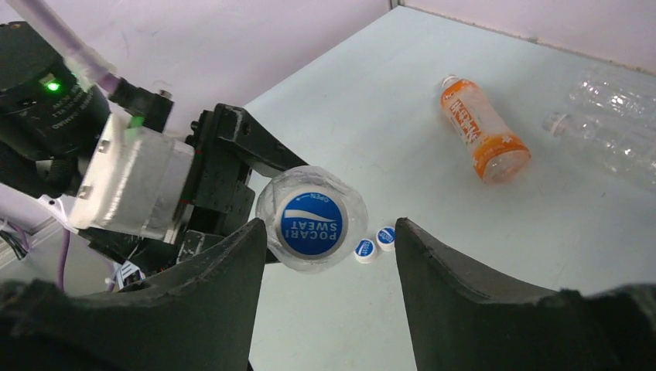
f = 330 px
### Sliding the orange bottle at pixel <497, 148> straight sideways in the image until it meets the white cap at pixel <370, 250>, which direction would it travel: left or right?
left

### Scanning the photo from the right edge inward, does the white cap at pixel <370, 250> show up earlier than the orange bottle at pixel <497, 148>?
no

